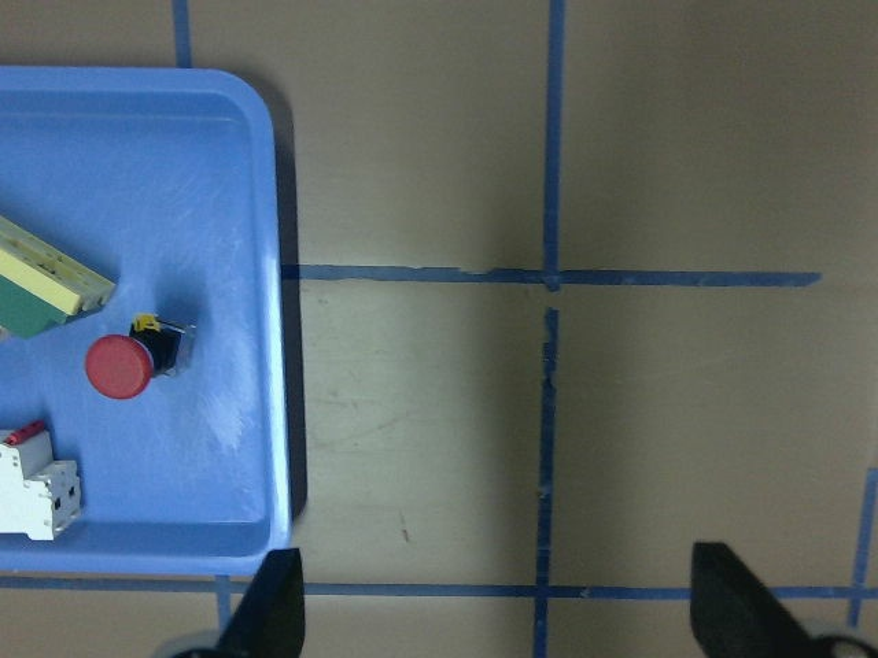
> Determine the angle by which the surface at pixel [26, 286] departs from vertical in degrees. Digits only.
87
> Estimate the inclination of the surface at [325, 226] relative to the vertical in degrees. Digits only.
90
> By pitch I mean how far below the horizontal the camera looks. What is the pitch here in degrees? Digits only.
79
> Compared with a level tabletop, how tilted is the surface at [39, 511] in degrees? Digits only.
9
